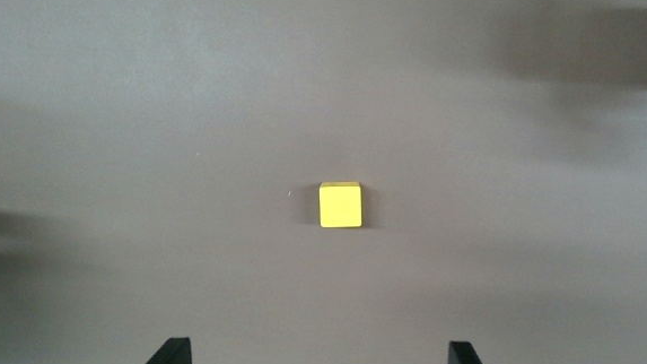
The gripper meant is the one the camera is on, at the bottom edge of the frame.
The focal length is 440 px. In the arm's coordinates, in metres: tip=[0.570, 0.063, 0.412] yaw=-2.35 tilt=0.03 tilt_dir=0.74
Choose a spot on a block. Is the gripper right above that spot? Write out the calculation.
Block: pixel (339, 205)
Spot straight below the gripper: (350, 207)
Gap right in the picture ≈ -0.013 m
Gap up in the picture ≈ 0.004 m
Picture right, in the arm's axes = (cos(yaw), sin(yaw)) = (cos(-2.35), sin(-2.35)) = (-0.703, -0.711)
Picture up, in the arm's axes = (-sin(yaw), cos(yaw)) = (0.711, -0.703)
Move = gap right · picture right + gap up · picture up = -0.013 · (-0.703, -0.711) + 0.004 · (0.711, -0.703) = (0.012, 0.006) m
New position = tip + move = (0.570, 0.063) + (0.012, 0.006) = (0.582, 0.069) m
Distance to move = √(0.012² + 0.006²) = 0.013 m
Lined up (within 0.02 m)? 0.013 < 0.02, so yes
